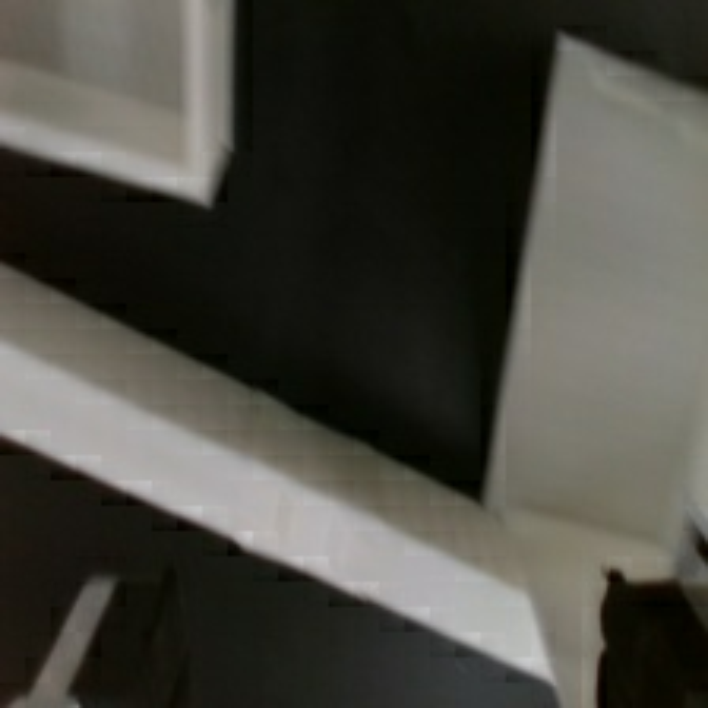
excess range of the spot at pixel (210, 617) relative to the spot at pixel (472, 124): 4.1 centimeters
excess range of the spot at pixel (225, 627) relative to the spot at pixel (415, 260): 3.3 centimeters
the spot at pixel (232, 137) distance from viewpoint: 17.2 centimeters
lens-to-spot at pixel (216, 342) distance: 18.6 centimeters
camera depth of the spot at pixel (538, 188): 17.6 centimeters
